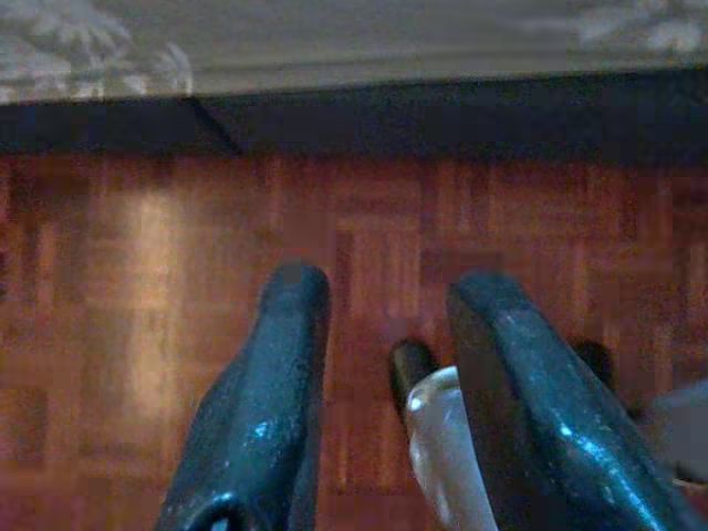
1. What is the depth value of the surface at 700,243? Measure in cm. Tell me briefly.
It's about 65.3 centimeters away.
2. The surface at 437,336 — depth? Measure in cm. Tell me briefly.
About 65.9 centimeters from the camera.
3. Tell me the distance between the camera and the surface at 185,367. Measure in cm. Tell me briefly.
Somewhere near 65.5 centimeters.
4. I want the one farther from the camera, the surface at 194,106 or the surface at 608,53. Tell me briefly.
The surface at 194,106 is the farther one.
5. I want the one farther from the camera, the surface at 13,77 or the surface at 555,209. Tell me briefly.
The surface at 555,209 is further.
